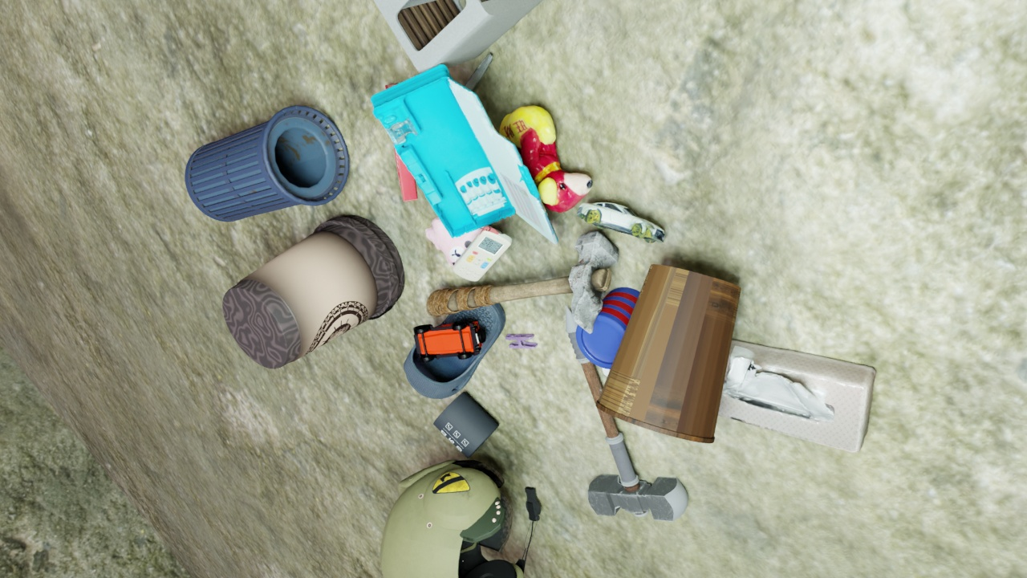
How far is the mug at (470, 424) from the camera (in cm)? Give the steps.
Edges: (446, 406), (484, 442)
Actual span parallel to the image plane ≈ 8.3 cm
Apparent span = √((484 − 446)² + (442 − 406)²) = 52 px
Focal length ≈ 740 px
Depth = focal length × actual span ÷ apparent span = 740 × 8.3 ÷ 52 = 118.1 cm
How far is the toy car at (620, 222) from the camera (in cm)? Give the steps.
Edges: (578, 206), (665, 234)
Actual span parallel to the image plane ≈ 10.6 cm
Apparent span = √((665 − 578)² + (234 − 206)²) = 91 px
Depth = focal length × actual span ÷ apparent span = 740 × 10.6 ÷ 91 = 86.2 cm
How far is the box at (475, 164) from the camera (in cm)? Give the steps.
Edges: (442, 64), (553, 243)
Actual span parallel to the image plane ≈ 24.4 cm
Apparent span = √((553 − 442)² + (243 − 64)²) = 211 px
Depth = focal length × actual span ÷ apparent span = 740 × 24.4 ÷ 211 = 85.6 cm
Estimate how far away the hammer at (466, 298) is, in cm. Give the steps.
Edges: (429, 315), (614, 245)
Actual span parallel to the image plane ≈ 25.7 cm
Apparent span = √((614 − 429)² + (315 − 245)²) = 198 px
Depth = focal length × actual span ÷ apparent span = 740 × 25.7 ÷ 198 = 96.1 cm
